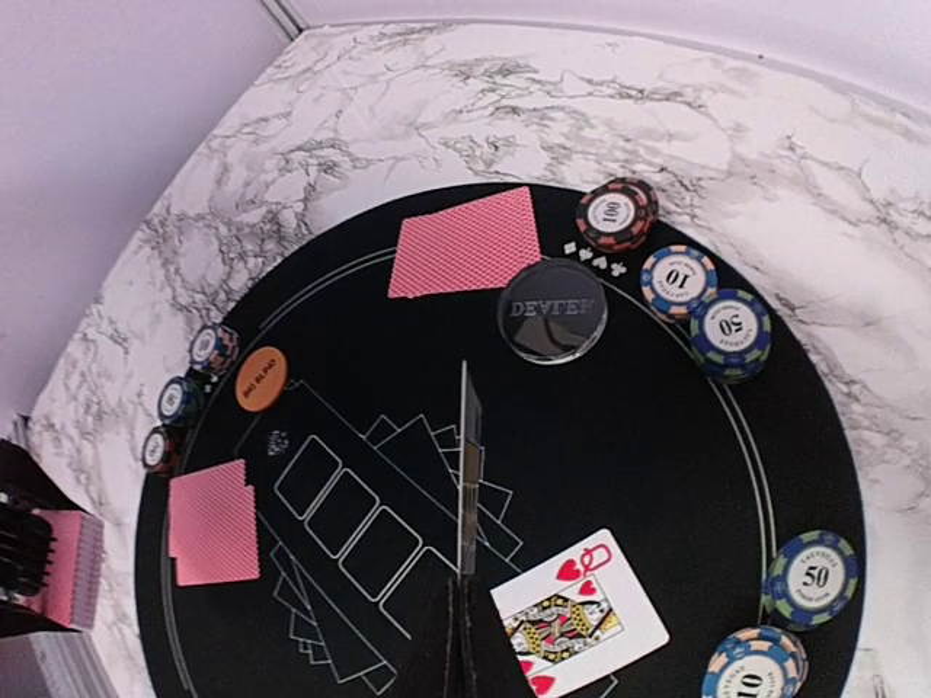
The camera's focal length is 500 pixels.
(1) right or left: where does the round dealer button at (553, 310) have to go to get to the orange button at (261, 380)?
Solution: left
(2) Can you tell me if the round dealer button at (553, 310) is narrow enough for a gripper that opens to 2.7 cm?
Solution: no
